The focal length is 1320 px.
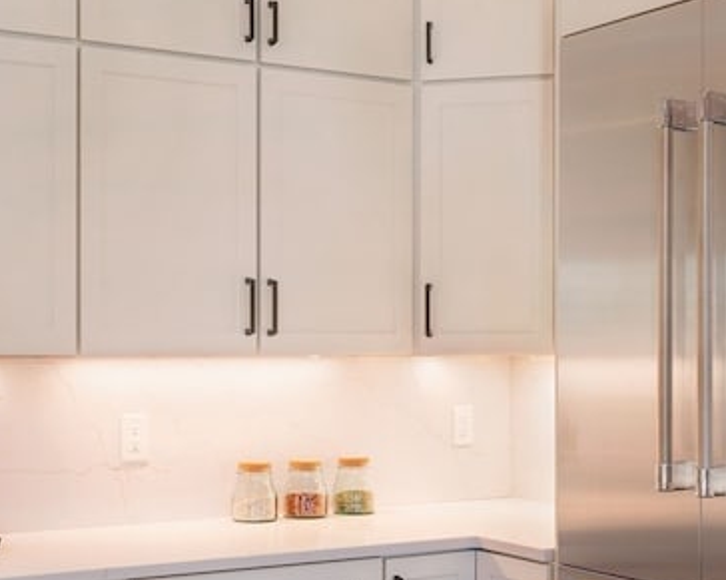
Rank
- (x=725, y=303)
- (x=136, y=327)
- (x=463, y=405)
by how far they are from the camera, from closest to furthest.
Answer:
(x=725, y=303), (x=136, y=327), (x=463, y=405)

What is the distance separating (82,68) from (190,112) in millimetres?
284

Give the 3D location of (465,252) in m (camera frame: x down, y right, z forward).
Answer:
(-0.10, 0.27, 3.49)

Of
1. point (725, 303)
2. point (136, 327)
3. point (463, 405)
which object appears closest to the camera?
point (725, 303)

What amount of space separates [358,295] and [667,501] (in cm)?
103

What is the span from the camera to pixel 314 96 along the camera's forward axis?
3388 millimetres

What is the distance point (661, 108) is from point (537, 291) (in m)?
0.79

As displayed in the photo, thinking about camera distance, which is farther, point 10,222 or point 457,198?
point 457,198

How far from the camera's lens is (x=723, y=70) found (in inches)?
105

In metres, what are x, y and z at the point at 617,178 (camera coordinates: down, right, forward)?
(-0.24, 0.55, 2.91)

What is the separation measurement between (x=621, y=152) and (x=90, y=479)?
1545 millimetres

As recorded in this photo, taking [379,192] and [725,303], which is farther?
[379,192]

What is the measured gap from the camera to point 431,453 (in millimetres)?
3898

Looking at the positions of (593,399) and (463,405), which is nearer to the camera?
(593,399)

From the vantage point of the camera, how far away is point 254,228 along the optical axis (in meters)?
3.27

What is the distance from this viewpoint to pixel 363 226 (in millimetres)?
3438

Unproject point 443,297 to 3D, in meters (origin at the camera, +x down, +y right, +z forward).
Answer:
(0.02, 0.21, 3.49)

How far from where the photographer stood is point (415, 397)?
3881mm

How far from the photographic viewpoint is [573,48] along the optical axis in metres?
3.07

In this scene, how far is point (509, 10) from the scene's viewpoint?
3.49 meters

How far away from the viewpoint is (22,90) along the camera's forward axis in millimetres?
2970

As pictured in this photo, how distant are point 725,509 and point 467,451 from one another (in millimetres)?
1419

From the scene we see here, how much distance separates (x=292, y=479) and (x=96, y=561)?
2.63ft
